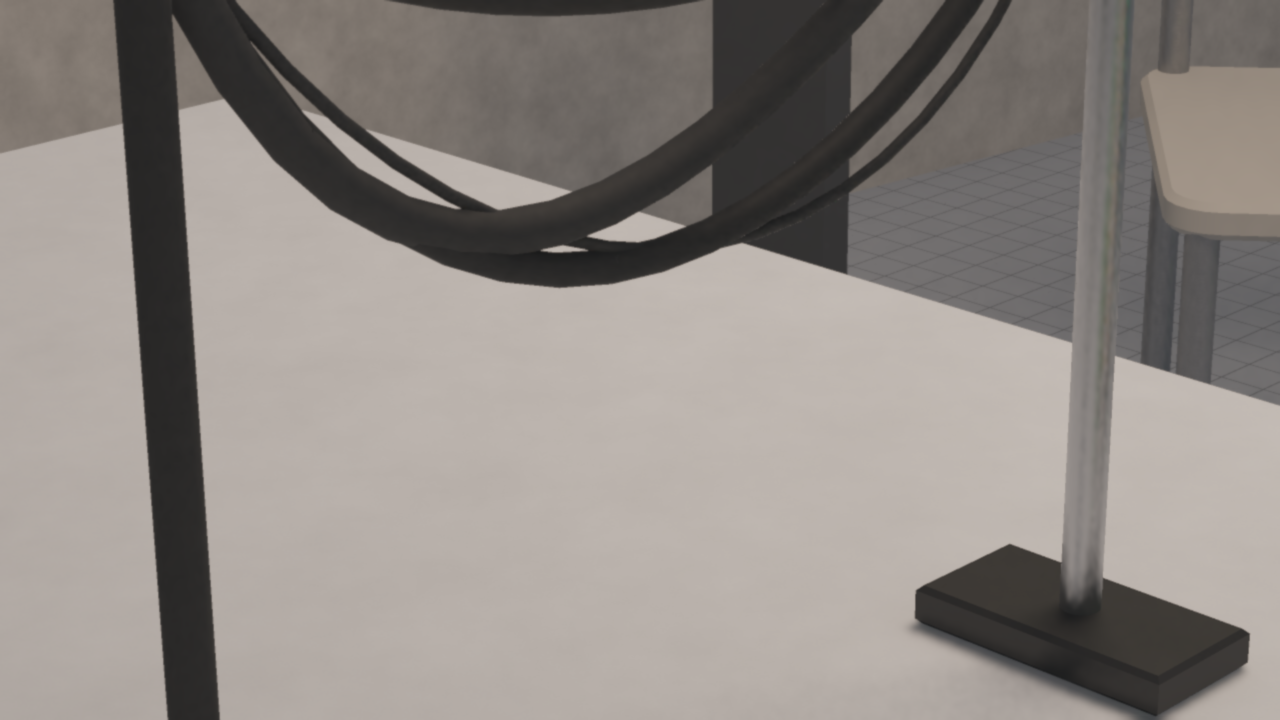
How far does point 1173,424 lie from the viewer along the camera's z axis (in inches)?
46.15

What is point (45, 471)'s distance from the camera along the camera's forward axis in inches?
44.70

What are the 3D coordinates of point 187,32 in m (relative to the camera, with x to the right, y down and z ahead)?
(-0.103, -0.075, 0.647)

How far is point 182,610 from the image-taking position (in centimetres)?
68.3

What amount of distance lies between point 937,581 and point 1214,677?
0.10m

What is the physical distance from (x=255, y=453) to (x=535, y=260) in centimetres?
43.5

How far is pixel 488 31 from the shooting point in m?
3.30

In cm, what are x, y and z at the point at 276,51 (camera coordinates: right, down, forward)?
(-8.5, -7.2, 66.5)

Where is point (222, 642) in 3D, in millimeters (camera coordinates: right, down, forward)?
(-146, 99, 992)

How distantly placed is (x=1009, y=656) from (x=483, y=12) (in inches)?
14.36

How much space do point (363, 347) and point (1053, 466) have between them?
32.0 centimetres

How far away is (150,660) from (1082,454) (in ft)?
1.07

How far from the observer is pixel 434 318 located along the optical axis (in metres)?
1.30

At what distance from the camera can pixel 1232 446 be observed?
115.0 centimetres

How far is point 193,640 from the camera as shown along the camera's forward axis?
686 millimetres

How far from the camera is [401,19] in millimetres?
3216

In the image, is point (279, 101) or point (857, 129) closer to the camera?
point (279, 101)

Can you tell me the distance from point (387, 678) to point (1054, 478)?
0.985ft

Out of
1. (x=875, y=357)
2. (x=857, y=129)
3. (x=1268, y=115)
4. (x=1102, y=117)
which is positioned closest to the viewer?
(x=857, y=129)

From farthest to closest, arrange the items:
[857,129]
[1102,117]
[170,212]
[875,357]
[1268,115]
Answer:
1. [1268,115]
2. [875,357]
3. [1102,117]
4. [857,129]
5. [170,212]

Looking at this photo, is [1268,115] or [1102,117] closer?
[1102,117]

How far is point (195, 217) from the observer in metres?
1.44

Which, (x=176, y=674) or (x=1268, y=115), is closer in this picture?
(x=176, y=674)
